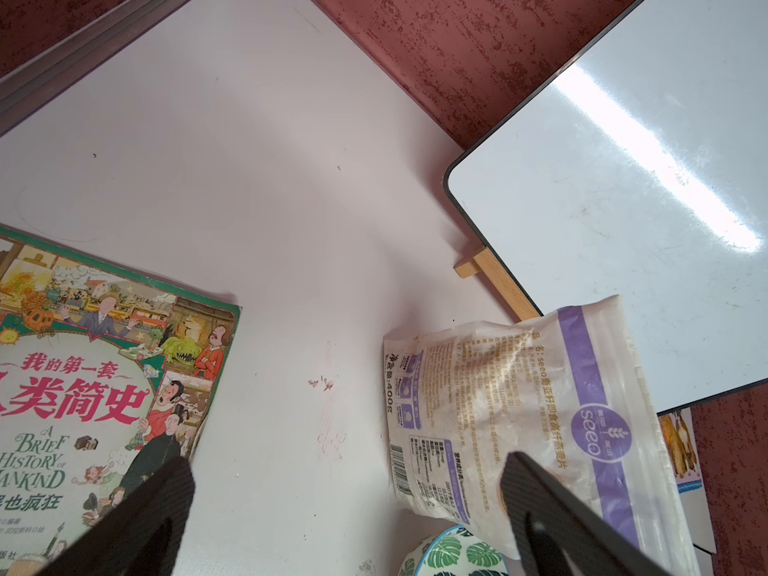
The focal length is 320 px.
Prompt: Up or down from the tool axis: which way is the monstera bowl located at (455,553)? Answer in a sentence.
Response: Shift down.

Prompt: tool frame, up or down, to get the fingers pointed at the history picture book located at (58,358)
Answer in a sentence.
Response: Go down.

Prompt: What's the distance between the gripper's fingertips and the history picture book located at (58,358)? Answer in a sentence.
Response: It measures 23.0 cm.

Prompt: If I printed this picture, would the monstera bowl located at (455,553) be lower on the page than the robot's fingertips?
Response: Yep.

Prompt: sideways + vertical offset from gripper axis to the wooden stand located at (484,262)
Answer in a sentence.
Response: Move 16.7 cm to the right and 6.7 cm down.

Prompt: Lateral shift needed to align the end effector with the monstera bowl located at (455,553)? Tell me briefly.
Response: Something like 10.0 cm to the right.

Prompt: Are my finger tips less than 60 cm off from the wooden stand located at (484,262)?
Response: Yep.

